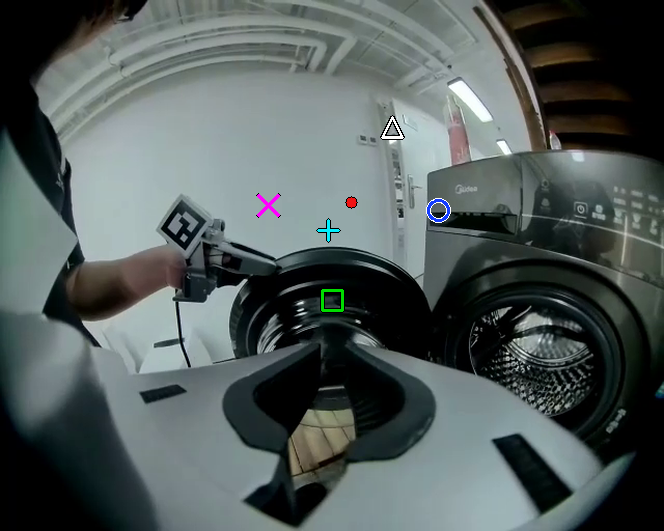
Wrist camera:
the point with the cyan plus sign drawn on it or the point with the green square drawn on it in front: point with the green square drawn on it
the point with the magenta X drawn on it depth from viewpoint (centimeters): 104.4
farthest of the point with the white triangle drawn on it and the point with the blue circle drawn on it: point with the white triangle drawn on it
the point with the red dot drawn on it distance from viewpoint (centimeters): 128.8
